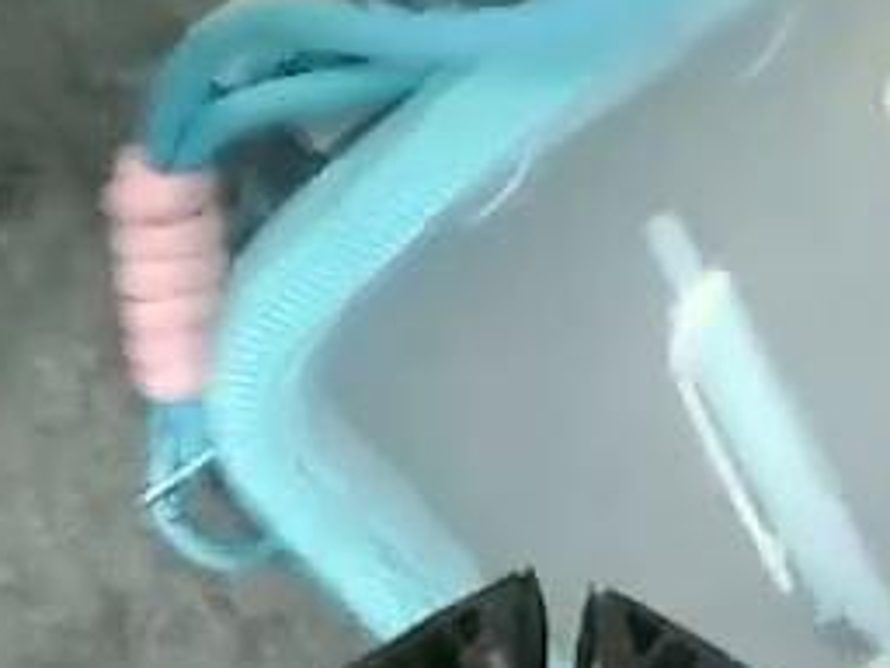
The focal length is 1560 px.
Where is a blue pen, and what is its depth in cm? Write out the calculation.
Location: (773, 471)
Edges: (781, 589), (864, 546)
Apparent size = √((864 − 781)² + (589 − 546)²) = 93 px
Actual size ≈ 1.4 cm
Depth = focal length × actual size ÷ apparent size = 1560 × 1.4 ÷ 93 = 23.5 cm
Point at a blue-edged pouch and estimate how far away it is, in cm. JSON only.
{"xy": [742, 276], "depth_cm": 22.4}
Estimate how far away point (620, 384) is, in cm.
22.2
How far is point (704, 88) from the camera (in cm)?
22.8
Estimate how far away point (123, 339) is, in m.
0.224
